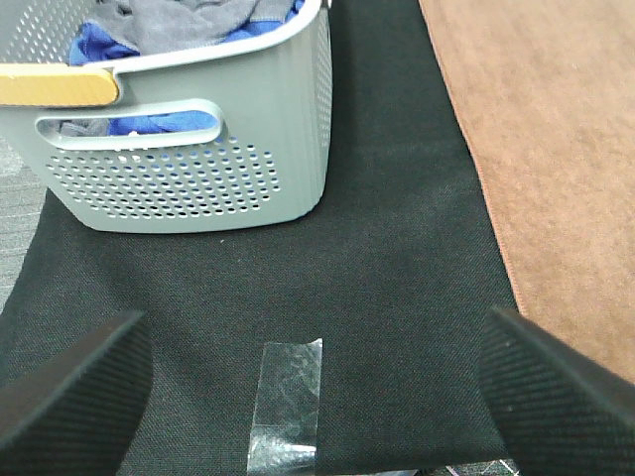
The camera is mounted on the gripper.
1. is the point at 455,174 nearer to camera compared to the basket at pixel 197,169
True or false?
false
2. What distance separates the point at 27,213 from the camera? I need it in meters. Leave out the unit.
0.474
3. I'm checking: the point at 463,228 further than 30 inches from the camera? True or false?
false
